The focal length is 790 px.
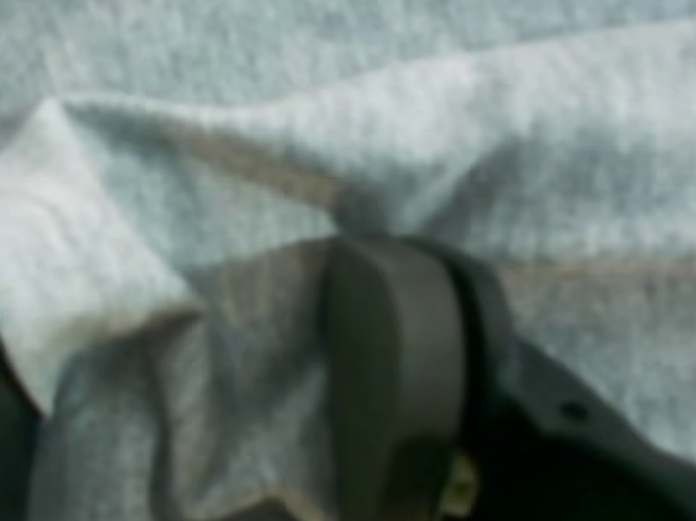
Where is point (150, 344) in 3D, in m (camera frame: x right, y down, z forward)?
(-0.028, 0.012, 0.110)

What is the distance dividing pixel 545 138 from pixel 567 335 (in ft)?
0.093

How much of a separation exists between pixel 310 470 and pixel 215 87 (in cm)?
5.5

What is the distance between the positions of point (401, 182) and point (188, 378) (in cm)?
4.0

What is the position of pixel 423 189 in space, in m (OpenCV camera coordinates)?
(0.010, -0.009, 0.113)

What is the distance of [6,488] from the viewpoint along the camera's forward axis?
0.304 ft

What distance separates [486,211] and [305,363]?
3.3cm

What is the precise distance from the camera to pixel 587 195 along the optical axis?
11.8 cm

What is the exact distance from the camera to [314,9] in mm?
114

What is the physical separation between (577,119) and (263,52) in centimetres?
4.4

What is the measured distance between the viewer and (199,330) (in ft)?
0.356

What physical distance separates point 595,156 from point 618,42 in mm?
17

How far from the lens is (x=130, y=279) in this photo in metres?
0.103

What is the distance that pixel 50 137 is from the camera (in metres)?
0.104

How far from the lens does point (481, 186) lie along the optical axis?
11.6cm

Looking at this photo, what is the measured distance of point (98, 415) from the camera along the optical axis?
0.357 feet

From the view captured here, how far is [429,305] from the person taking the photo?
90mm

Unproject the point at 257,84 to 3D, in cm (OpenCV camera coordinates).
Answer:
(-1.3, -2.4, 11.3)
